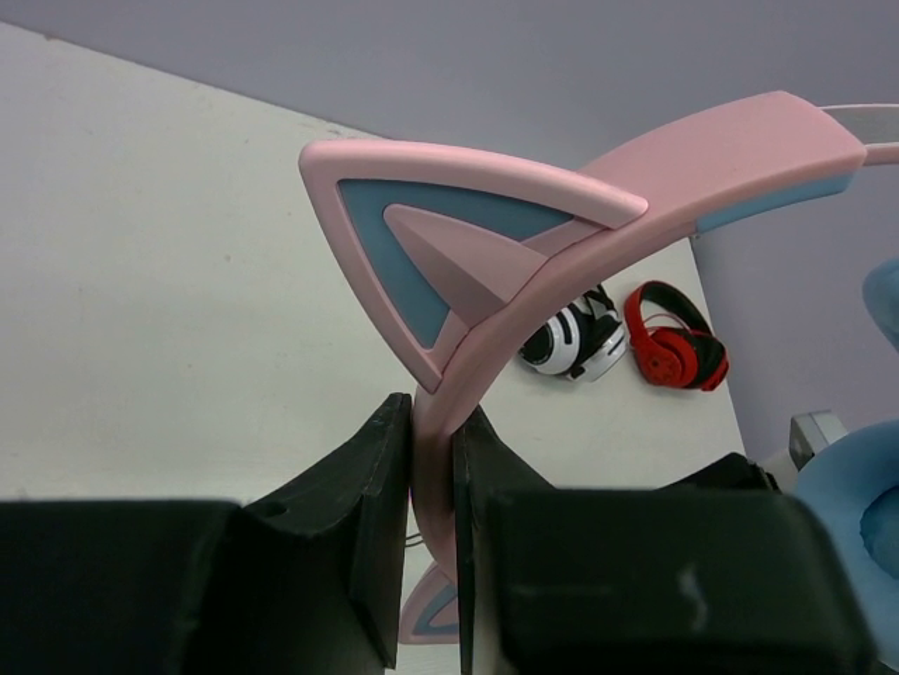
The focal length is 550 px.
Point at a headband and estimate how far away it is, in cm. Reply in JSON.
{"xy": [460, 245], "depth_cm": 9.7}
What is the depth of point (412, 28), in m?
0.630
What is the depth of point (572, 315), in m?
0.672
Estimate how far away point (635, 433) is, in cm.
77.6
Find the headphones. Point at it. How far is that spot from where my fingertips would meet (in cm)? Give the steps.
Where the fingertips would meet: at (431, 405), depth ≈ 14.9 cm
Headphones: at (684, 357), depth ≈ 76.9 cm
Ahead = object depth - fingertip depth = 76.9 - 14.9 = 62.0 cm
Right of the fingertips ≈ 33.1 cm
Down from the fingertips ≈ 0.2 cm
Total distance = √(ahead² + right² + down²) = √(62.0² + 33.1² + 0.2²) = 70.3 cm
